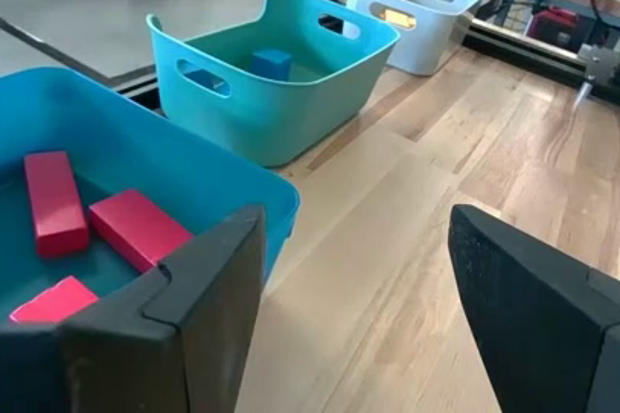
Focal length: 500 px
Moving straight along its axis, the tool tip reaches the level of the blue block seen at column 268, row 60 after 35 cm.
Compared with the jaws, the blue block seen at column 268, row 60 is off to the left.
